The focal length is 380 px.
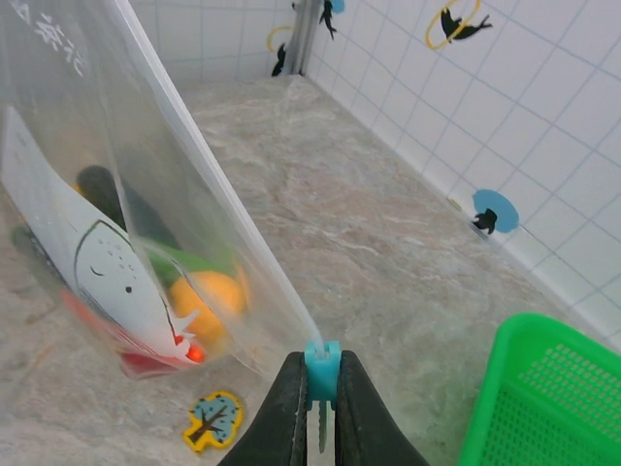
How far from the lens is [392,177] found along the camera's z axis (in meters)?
0.688

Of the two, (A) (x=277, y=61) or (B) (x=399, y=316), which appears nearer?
(B) (x=399, y=316)

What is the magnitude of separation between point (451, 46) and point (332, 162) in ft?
0.891

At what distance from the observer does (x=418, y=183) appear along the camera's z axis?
0.696 metres

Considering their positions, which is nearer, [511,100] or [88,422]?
[88,422]

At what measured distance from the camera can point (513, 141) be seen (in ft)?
1.924

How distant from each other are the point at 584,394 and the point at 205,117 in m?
0.682

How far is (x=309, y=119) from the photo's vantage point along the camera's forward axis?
29.78 inches

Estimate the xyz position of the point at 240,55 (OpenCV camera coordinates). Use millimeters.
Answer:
(-162, -389, 827)

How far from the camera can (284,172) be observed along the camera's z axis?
0.628 m

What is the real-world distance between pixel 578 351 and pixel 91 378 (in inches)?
19.43

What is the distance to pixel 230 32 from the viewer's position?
2.542 ft

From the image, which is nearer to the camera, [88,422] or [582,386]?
[88,422]

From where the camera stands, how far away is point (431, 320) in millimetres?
492

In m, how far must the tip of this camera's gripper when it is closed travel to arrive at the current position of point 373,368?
0.361

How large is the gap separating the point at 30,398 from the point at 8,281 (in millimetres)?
137

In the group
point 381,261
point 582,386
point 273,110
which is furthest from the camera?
point 273,110

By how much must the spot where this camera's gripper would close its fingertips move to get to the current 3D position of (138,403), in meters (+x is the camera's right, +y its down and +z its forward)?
(-0.166, 0.124, 0.256)

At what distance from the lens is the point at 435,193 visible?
68.8 centimetres

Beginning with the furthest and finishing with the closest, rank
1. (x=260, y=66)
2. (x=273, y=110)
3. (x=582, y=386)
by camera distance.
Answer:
(x=260, y=66)
(x=273, y=110)
(x=582, y=386)

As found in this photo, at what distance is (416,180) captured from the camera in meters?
0.702

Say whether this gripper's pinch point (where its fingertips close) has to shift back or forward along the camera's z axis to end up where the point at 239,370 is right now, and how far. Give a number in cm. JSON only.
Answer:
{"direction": "forward", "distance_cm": 29.9}

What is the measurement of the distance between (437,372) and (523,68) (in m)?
0.444

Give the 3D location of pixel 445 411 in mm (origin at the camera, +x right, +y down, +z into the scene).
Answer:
(145, 196, 415)

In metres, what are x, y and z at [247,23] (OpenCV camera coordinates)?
(-0.138, -0.436, 0.784)

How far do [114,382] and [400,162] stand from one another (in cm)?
58.2

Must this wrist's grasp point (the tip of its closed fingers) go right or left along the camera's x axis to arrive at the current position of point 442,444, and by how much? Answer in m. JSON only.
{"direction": "right", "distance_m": 0.131}
